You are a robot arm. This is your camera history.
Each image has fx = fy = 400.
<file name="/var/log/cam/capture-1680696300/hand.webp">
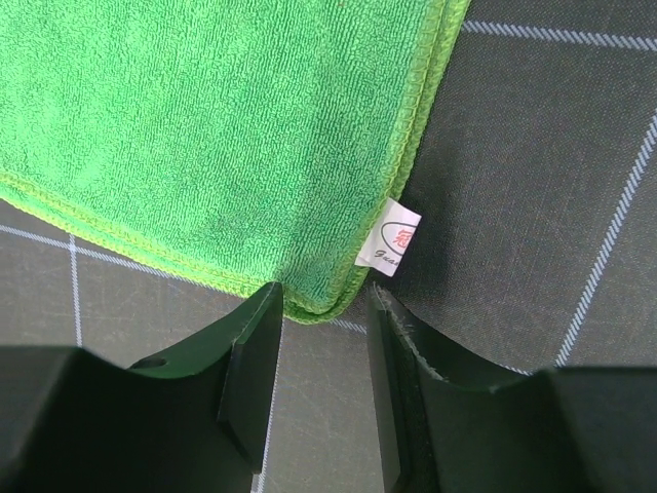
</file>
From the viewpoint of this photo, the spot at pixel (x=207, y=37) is 0.137 metres away.
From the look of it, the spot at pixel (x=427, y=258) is 0.143 metres from the camera.
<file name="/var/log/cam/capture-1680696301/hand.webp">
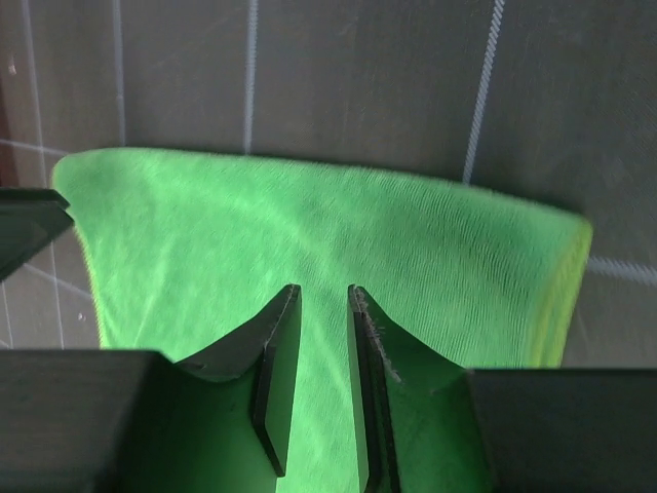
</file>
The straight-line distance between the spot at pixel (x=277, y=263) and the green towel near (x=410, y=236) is 0.074 metres.
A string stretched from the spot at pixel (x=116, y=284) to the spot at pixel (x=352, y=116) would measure 0.208 metres.
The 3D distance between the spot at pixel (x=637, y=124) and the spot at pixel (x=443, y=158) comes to 0.061 metres.
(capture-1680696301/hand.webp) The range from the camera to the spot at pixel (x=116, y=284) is 0.278 metres.
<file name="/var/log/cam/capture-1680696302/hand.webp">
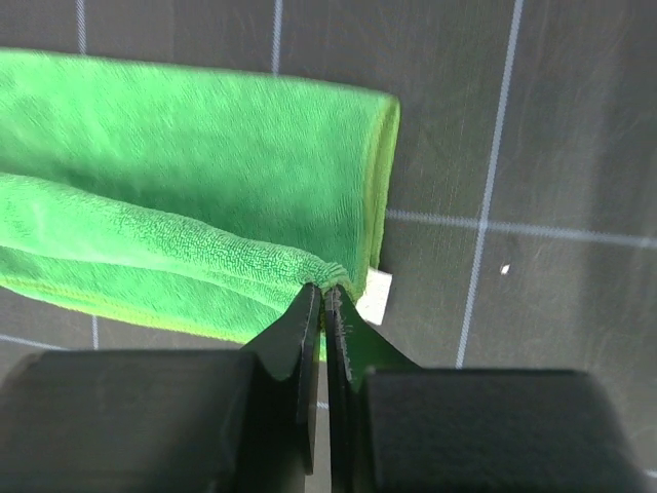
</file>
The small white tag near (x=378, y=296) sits 0.194 metres from the camera.
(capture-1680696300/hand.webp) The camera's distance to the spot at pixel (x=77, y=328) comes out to 0.205 metres.
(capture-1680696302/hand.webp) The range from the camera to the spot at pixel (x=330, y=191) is 0.185 metres.
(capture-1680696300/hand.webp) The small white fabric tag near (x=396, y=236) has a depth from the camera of 0.140 metres.
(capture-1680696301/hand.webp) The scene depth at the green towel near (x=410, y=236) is 0.169 metres.
